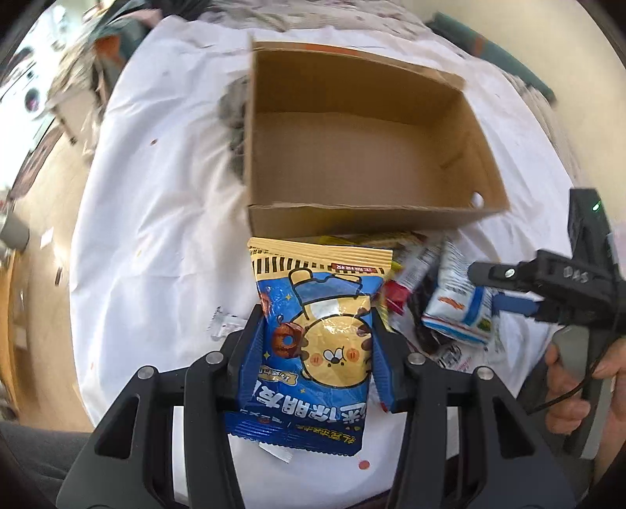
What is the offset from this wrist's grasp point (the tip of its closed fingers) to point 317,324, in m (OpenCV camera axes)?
(0.002, -0.002, -0.026)

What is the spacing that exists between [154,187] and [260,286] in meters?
0.234

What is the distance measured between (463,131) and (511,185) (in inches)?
7.08

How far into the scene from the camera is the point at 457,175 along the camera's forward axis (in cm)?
28.1

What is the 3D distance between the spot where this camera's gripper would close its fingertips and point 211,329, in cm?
11.8

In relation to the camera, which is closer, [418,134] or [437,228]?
[437,228]

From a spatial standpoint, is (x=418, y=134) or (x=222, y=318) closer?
(x=222, y=318)

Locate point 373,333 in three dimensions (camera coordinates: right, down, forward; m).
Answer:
(0.026, 0.036, 0.100)

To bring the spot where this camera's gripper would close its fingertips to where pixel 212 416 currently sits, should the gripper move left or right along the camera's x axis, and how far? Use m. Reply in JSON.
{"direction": "left", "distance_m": 0.028}

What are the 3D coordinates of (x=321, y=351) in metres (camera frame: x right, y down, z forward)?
(0.003, 0.044, 0.100)

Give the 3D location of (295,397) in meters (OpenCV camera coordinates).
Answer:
(-0.008, 0.065, 0.093)

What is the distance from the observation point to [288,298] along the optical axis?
0.111m

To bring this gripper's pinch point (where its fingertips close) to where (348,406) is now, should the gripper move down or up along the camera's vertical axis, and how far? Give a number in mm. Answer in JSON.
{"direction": "down", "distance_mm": 34}

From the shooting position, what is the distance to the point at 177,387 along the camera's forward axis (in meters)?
0.066

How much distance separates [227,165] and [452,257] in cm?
27.6

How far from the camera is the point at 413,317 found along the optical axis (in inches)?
8.78

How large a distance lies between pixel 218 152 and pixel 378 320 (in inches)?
11.04

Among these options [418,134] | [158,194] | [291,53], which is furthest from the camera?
[418,134]

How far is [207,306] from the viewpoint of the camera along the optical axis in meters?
0.202

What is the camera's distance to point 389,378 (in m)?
0.073

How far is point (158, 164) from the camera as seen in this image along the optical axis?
0.831 ft

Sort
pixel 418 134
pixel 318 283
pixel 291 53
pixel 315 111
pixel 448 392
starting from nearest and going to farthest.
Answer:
pixel 448 392
pixel 318 283
pixel 291 53
pixel 315 111
pixel 418 134

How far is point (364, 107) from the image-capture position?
28.0 cm

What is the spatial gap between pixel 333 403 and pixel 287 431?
0.082 feet

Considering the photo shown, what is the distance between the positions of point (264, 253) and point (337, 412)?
0.085 meters

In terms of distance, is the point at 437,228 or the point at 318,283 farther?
the point at 437,228

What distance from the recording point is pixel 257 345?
0.094 meters
